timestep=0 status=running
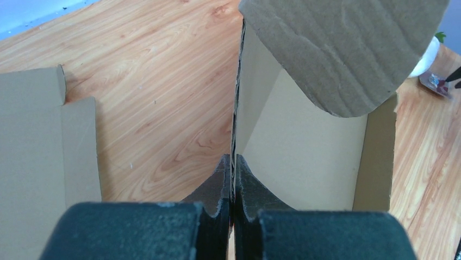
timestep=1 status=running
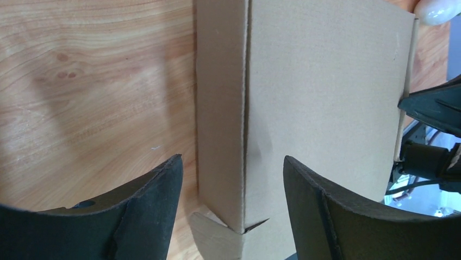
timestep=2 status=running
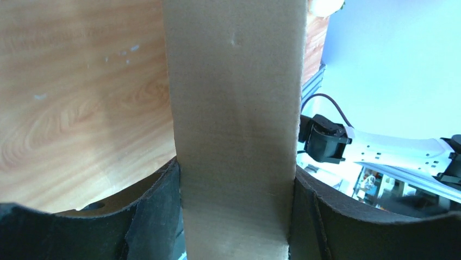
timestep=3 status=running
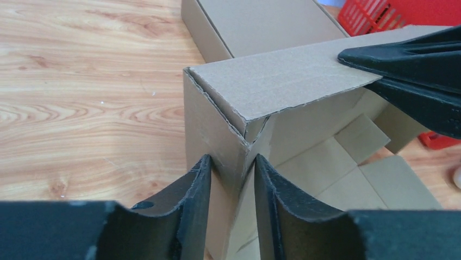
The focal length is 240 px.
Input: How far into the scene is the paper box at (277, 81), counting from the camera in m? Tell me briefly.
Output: Close to 0.131 m.
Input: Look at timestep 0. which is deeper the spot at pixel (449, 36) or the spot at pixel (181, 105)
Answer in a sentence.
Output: The spot at pixel (449, 36) is the more distant one.
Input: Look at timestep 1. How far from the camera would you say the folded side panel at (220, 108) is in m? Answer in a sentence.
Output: It's about 0.164 m away.
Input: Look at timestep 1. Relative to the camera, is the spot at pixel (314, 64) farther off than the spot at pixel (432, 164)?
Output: No.
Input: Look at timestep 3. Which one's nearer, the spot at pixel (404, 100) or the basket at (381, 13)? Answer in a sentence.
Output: The spot at pixel (404, 100) is closest.
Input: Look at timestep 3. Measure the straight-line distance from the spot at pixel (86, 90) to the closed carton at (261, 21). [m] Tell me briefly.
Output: Best guess: 0.273 m.
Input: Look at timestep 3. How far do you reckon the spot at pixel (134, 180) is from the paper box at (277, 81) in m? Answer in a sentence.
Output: It comes to 0.203 m.
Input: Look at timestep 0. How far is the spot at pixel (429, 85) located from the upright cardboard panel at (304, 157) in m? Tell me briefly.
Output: Around 0.349 m.
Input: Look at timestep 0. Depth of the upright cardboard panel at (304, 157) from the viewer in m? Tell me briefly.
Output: Close to 0.333 m.
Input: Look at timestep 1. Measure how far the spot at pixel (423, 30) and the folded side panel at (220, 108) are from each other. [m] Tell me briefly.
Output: Close to 0.480 m.
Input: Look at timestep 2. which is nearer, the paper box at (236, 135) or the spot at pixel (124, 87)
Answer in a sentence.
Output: The paper box at (236, 135) is nearer.
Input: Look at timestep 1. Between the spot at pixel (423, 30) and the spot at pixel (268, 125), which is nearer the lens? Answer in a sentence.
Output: It looks like the spot at pixel (268, 125) is nearer.
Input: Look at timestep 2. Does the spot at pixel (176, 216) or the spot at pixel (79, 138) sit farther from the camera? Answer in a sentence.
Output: The spot at pixel (79, 138) is further.
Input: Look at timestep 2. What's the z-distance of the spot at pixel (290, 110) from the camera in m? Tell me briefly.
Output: Roughly 0.099 m from the viewpoint.
